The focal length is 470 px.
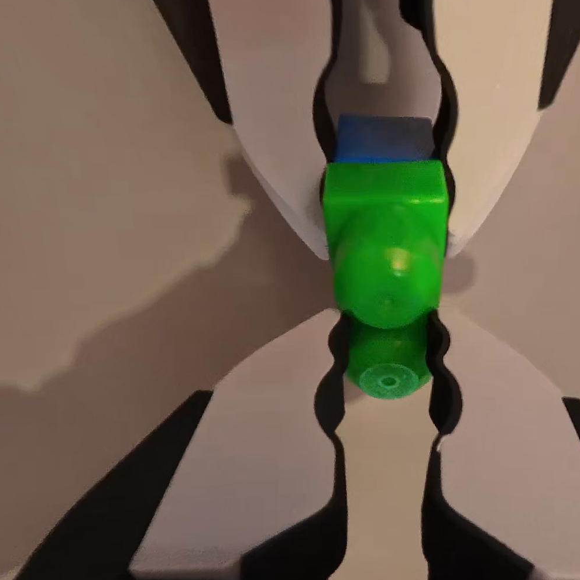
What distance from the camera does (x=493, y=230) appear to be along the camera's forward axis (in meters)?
0.244

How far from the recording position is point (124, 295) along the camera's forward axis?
10.68 inches

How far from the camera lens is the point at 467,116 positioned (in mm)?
120

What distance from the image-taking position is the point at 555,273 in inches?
9.63

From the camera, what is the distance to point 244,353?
0.272m

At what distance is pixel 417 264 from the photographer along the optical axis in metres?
0.107

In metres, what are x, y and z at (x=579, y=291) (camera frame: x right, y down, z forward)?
(0.168, 0.000, 0.245)

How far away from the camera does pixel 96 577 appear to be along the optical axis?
0.209 ft

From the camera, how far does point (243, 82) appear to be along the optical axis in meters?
0.125

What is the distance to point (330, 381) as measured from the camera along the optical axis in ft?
0.329
